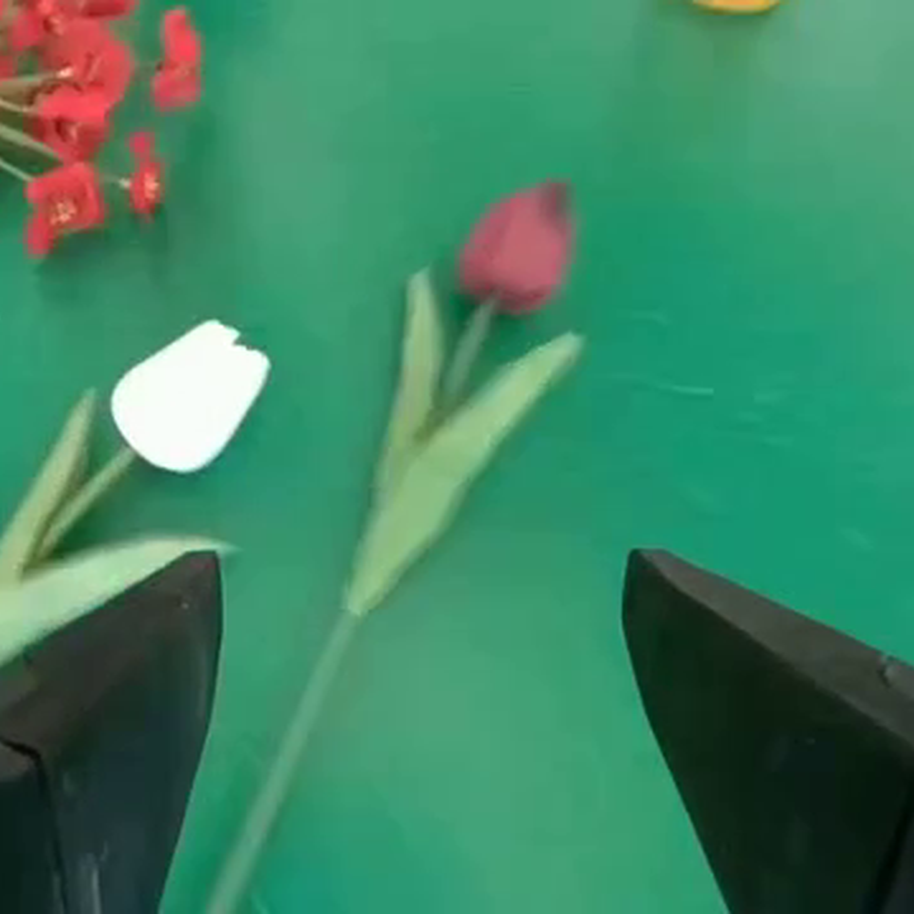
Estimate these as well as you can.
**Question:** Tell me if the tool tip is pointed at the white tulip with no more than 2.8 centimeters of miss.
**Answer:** No

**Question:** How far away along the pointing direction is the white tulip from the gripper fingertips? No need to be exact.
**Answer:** 14 centimeters

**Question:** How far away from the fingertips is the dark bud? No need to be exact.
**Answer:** 19 centimeters

